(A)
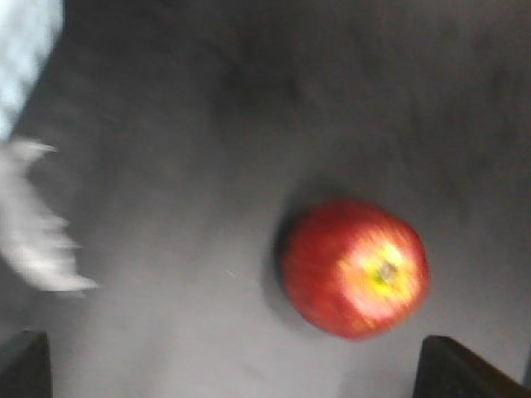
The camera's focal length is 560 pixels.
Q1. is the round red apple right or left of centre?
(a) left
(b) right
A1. b

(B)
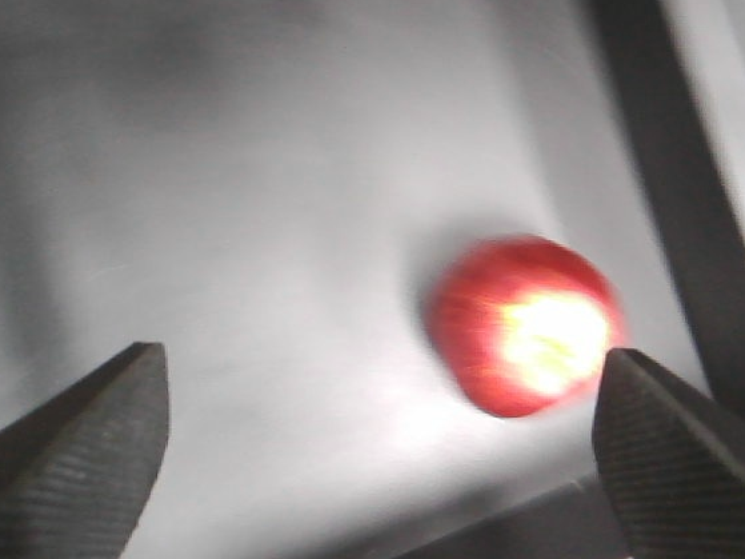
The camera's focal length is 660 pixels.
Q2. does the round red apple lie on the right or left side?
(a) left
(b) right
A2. b

